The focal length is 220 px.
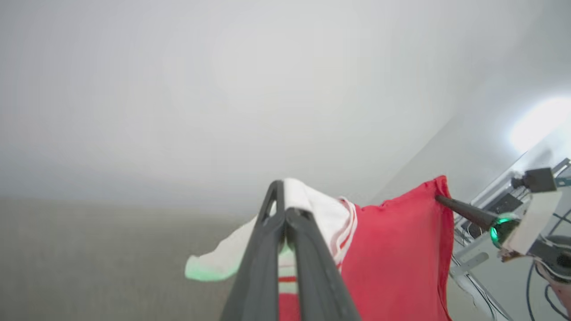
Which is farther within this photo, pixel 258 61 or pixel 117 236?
pixel 258 61

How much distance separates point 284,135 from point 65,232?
0.313 metres

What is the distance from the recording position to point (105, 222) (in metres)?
0.240

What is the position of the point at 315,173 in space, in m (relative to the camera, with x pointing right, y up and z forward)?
(0.071, -0.043, 0.497)

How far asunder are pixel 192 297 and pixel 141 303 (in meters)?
0.045

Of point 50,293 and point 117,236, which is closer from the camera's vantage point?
point 50,293

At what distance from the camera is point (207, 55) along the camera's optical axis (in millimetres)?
277

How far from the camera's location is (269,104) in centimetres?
35.0

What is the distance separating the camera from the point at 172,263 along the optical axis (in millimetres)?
239

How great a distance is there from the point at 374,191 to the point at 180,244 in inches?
21.17

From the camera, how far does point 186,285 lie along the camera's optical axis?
22.8 cm

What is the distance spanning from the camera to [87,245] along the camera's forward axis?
214 millimetres

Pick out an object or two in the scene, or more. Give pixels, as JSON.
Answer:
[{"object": "garment", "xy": [392, 259]}, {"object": "green light", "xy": [500, 228]}]

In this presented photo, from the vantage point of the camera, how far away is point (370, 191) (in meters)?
0.627

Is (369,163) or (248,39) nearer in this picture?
(248,39)

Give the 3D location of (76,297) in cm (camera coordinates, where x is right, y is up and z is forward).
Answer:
(-17.8, -12.3, 17.9)

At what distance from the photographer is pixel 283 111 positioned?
14.51 inches

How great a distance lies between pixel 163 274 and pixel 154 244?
0.121 feet
